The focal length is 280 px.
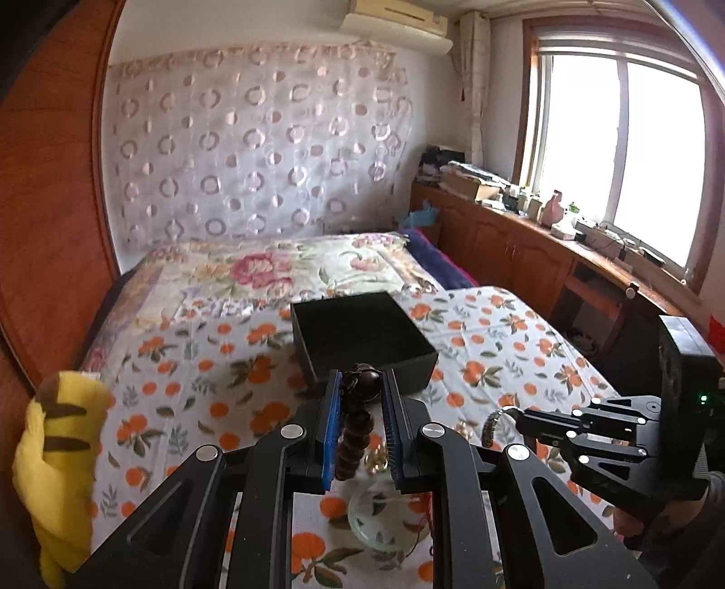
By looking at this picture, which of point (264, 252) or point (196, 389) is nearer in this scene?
point (196, 389)

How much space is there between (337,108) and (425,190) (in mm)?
951

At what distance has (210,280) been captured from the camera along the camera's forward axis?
983 millimetres

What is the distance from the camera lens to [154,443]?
7.74 inches

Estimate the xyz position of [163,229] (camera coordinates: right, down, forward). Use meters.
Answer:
(-1.473, -0.585, 1.621)

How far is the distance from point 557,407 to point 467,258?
1.633 m

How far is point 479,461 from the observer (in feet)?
0.218

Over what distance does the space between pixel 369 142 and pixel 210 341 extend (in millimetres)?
2025

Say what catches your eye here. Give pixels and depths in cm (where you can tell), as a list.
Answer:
- open black box (363, 337): 35.7 cm
- yellow striped plush (59, 453)
- brown wooden bead bracelet (355, 425)
- floral quilt (272, 267): 110.4 cm
- wooden cabinet (521, 244): 134.9 cm

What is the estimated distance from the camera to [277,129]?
1.593 m

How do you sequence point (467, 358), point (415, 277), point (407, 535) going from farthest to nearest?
1. point (415, 277)
2. point (467, 358)
3. point (407, 535)

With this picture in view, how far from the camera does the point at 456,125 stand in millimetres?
1905

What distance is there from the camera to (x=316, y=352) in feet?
1.085

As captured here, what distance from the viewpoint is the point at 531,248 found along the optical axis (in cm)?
128.8

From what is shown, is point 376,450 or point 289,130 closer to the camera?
point 376,450

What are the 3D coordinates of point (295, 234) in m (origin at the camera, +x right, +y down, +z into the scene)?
(-0.520, -0.578, 2.086)

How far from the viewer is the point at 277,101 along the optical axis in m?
1.474

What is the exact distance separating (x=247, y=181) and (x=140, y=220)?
2.920 ft
